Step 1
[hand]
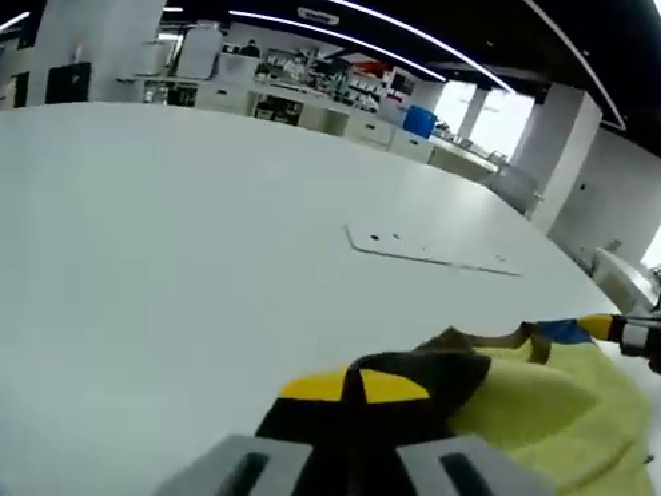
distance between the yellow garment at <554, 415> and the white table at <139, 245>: 0.334 m.
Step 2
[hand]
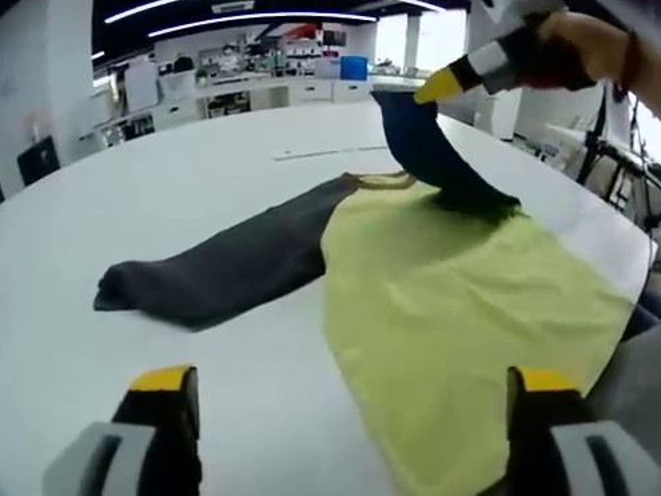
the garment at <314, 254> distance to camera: 0.299 m.
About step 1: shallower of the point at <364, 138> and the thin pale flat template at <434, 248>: The thin pale flat template at <434, 248>.
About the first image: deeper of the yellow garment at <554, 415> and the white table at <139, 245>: The white table.
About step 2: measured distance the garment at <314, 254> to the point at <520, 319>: 0.223 m.
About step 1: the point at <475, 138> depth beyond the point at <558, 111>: 2.399 m.
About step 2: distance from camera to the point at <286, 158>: 0.545 m.
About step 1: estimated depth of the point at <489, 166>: 2.780 m.
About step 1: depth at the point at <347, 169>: 0.540 m.
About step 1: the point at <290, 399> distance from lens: 0.089 m.
